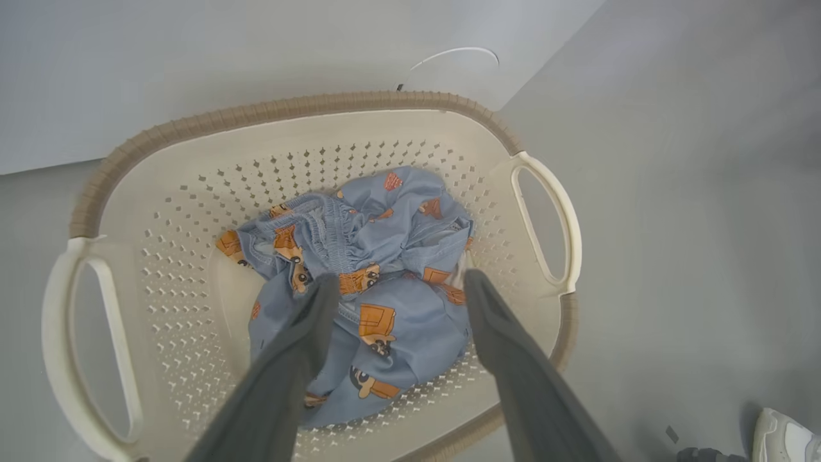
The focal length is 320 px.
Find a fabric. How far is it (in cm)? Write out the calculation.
Location: (380, 233)
Edge pixels: (332, 194), (394, 397)
Size in pixels = √((394 - 332)² + (397 - 194)²) = 212 px
Real size ≈ 17.0 cm
Depth = focal length × real size / size in pixels = 320 × 17.0 / 212 = 25.7 cm
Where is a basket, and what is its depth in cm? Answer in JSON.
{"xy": [218, 164], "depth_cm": 20.7}
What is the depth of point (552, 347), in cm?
22.0
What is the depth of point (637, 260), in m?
0.440
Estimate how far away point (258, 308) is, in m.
0.257
